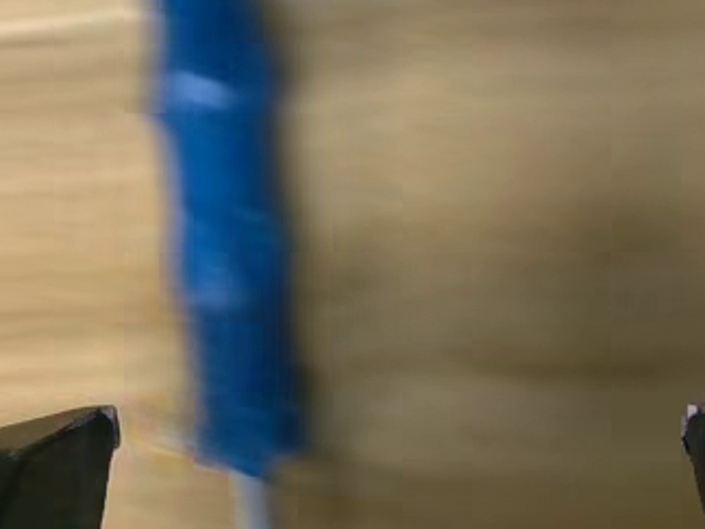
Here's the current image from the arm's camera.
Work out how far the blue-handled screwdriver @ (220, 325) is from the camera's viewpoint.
~134 mm
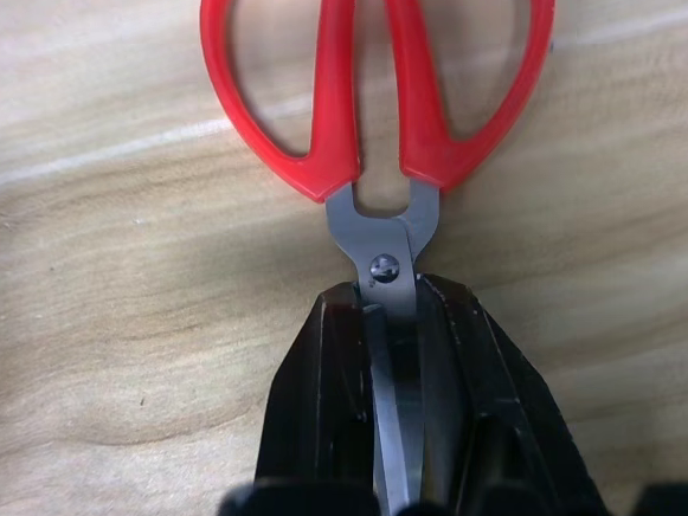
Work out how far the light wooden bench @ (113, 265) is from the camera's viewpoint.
~122 mm
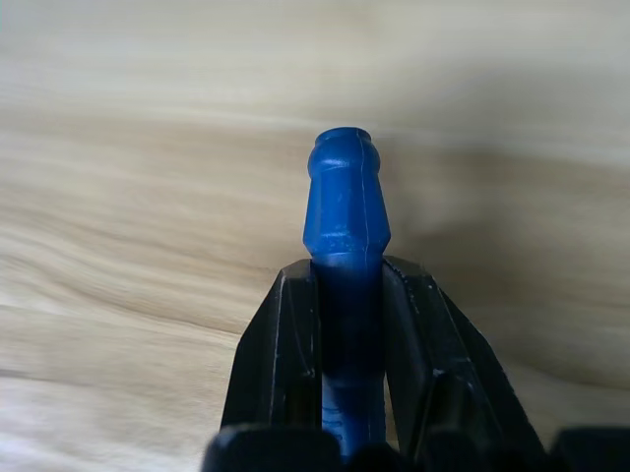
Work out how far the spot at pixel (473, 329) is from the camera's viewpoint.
~70 mm
